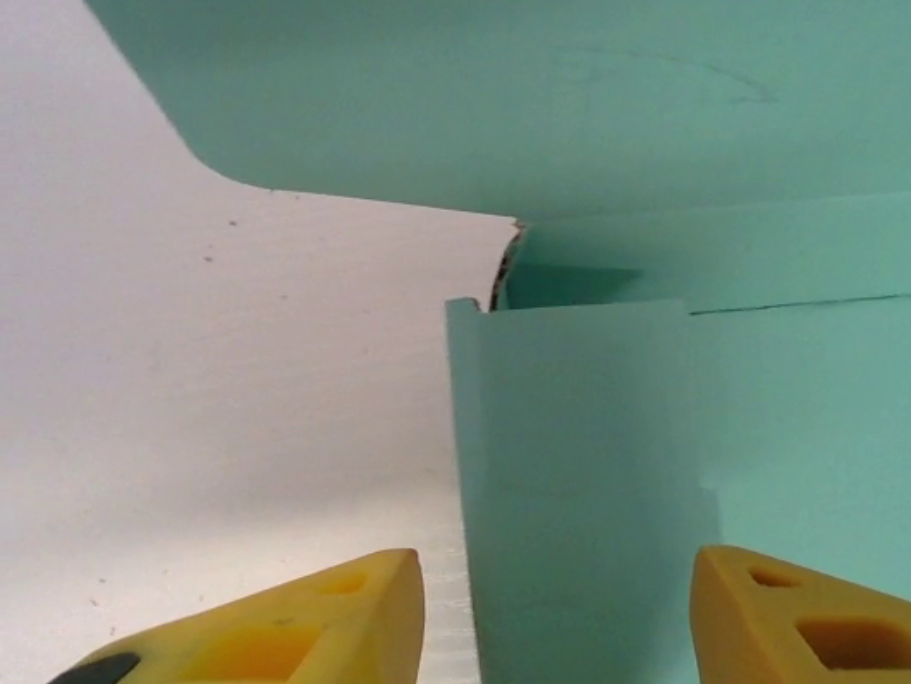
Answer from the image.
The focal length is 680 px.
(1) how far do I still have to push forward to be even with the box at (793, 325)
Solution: 5.9 centimeters
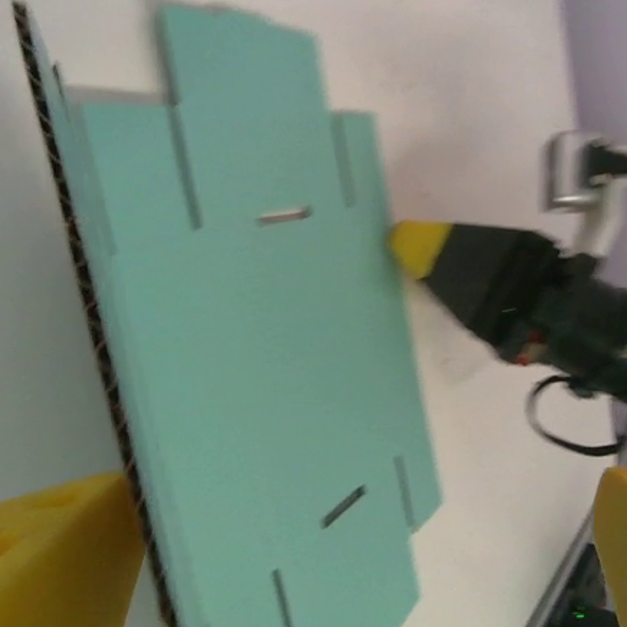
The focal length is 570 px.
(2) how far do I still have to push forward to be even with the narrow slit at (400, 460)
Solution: 18.2 centimeters
